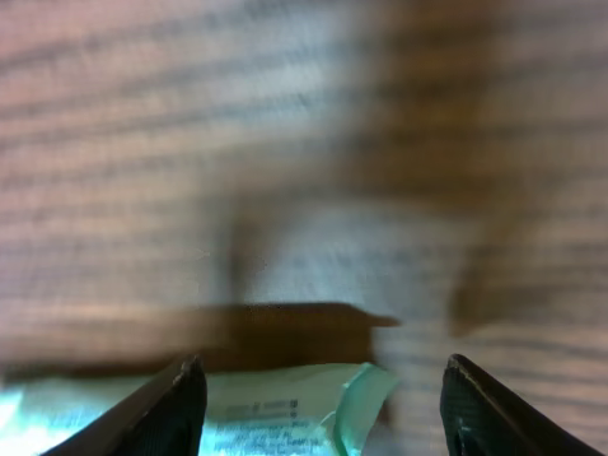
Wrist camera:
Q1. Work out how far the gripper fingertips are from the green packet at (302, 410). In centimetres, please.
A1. 1.1 cm

